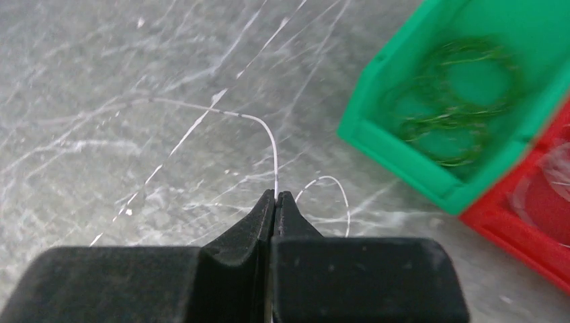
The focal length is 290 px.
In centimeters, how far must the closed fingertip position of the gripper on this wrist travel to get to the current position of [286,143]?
16.4

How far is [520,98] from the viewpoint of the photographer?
260 millimetres

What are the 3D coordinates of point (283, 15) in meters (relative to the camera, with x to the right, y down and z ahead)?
(-0.008, -0.177, 0.355)

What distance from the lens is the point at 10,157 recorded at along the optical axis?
38.3 centimetres

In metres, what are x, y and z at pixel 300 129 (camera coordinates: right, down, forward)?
(0.011, -0.032, 0.310)

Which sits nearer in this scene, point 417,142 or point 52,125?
point 417,142

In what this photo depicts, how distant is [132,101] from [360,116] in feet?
0.943

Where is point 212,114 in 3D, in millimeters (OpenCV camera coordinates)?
(-90, -52, 337)

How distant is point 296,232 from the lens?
0.292 ft

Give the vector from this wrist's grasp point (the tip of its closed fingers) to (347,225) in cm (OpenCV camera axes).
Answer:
(6.0, 4.3, 12.4)

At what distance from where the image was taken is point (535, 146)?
188mm

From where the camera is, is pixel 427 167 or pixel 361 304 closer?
pixel 361 304

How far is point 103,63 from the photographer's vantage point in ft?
1.295

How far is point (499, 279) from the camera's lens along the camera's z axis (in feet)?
0.783

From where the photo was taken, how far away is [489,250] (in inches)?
9.67

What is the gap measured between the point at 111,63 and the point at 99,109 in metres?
0.068

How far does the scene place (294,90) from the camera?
1.063 ft

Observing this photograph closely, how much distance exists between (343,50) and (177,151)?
220 mm

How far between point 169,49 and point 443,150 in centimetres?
34.6

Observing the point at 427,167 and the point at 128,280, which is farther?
the point at 427,167

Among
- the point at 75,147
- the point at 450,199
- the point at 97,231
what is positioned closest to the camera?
the point at 450,199

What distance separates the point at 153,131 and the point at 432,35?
31.7 centimetres

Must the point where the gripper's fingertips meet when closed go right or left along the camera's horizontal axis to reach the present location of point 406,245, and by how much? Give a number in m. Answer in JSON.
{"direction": "right", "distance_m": 0.019}

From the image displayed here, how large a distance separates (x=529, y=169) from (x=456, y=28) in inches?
6.65

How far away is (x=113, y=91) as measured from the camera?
37.7 centimetres

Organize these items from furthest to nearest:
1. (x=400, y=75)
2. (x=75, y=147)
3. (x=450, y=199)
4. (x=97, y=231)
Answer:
(x=75, y=147), (x=97, y=231), (x=400, y=75), (x=450, y=199)

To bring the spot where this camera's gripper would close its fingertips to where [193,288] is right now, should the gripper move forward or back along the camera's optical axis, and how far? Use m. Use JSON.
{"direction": "back", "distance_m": 0.116}
